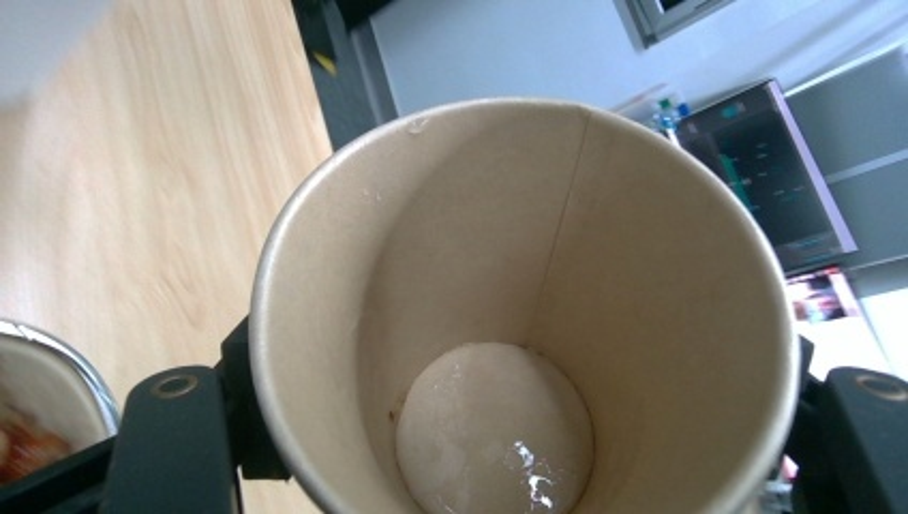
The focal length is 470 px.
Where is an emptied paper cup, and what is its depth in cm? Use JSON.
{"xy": [512, 221], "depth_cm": 11.9}
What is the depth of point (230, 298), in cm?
34.5
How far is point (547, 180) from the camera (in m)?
0.107
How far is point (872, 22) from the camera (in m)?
1.277
